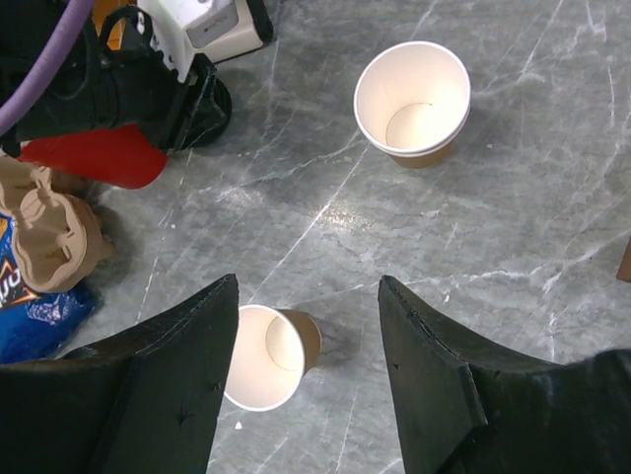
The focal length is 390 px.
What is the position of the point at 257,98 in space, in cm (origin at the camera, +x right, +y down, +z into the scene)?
(-7.7, -16.2, 45.9)

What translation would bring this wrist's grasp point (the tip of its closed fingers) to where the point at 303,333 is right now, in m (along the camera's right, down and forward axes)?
(-0.012, 0.068, 0.192)

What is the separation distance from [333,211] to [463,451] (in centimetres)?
35.5

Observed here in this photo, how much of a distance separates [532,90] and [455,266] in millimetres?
183

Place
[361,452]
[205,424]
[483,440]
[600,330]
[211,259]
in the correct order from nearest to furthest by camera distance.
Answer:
[483,440]
[205,424]
[600,330]
[361,452]
[211,259]

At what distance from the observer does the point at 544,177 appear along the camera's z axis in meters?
0.357

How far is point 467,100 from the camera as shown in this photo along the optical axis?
0.920 feet

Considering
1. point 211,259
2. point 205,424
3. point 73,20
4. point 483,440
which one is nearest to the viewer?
point 483,440

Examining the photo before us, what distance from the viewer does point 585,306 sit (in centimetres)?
33.7

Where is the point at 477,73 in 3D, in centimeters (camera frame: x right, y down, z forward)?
(15.5, -16.1, 38.5)

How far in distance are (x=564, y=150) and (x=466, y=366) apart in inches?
14.37

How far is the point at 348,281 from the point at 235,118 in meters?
0.239

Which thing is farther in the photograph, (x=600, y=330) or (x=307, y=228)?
(x=307, y=228)

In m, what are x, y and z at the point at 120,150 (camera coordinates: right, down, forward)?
(-0.227, -0.094, 0.432)

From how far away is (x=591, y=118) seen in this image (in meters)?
0.350

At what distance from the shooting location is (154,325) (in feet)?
0.310

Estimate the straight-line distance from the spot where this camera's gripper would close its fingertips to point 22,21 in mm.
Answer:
214

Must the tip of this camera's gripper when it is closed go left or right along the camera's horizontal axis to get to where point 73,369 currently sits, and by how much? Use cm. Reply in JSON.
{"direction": "left", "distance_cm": 3.1}

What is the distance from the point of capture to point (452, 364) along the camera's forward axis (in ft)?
0.219

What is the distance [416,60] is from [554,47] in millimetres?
158

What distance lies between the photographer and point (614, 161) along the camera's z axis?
0.341m

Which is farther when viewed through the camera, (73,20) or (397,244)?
(397,244)

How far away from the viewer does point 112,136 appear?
0.417m

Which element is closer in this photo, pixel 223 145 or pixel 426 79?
pixel 426 79

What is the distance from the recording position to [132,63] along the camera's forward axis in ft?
0.958

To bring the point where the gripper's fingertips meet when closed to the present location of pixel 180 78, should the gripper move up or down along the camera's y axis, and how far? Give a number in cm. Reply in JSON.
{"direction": "up", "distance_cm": 14.1}

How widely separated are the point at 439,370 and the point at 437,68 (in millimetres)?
295
